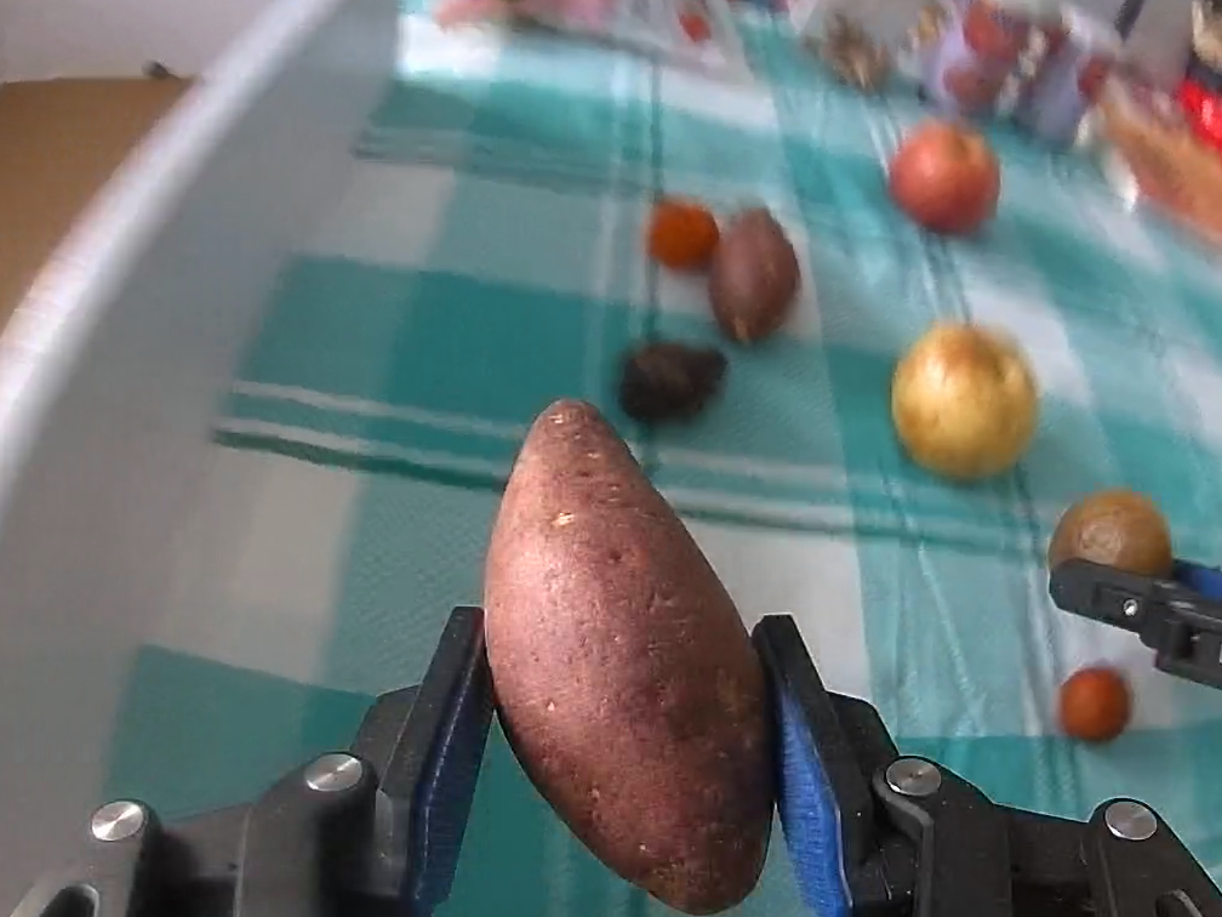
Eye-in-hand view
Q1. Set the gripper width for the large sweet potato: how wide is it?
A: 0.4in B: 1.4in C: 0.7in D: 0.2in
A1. B: 1.4in

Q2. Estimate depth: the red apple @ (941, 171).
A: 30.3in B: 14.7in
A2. B: 14.7in

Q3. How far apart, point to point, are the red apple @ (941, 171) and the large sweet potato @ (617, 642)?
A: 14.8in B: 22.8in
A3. A: 14.8in

